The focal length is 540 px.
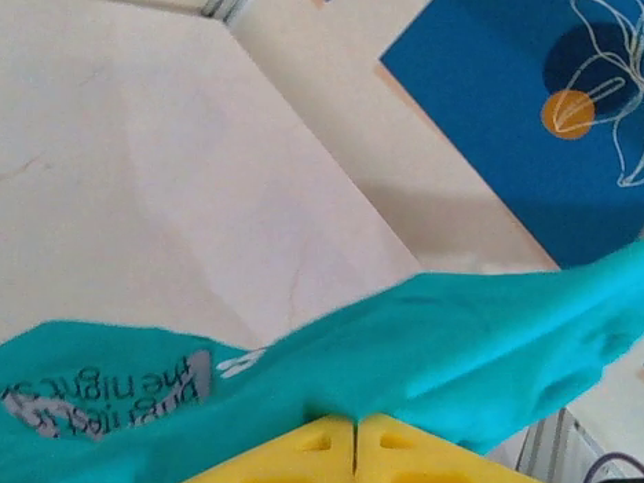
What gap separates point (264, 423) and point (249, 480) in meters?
0.014

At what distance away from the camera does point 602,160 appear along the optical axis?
64.4cm

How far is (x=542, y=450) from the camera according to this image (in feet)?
2.079

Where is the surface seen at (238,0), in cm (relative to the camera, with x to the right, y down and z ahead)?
(-12.4, -35.9, 81.0)

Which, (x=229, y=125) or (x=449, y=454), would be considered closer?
(x=449, y=454)

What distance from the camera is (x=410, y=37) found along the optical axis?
71.8 cm

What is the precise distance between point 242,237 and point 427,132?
0.337m

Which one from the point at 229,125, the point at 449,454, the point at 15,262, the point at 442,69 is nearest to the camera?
the point at 449,454

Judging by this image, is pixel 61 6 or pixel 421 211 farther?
pixel 421 211

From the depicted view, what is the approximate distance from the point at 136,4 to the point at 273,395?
0.752m

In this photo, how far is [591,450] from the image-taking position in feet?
2.341

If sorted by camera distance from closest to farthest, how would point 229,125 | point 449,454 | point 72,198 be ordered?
point 449,454
point 72,198
point 229,125

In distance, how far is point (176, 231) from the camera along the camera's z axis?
1.558 ft

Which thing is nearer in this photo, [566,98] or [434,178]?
[566,98]

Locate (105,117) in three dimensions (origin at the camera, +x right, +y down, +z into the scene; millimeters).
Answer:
(-200, -115, 508)

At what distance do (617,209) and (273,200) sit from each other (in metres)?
0.421

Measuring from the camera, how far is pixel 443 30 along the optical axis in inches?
27.38

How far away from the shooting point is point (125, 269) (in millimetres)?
417

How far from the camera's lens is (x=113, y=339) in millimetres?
336

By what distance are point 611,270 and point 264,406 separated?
0.087m

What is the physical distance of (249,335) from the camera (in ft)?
1.494

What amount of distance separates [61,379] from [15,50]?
335 millimetres

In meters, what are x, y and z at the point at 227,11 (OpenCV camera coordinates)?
(-0.142, -0.347, 0.820)
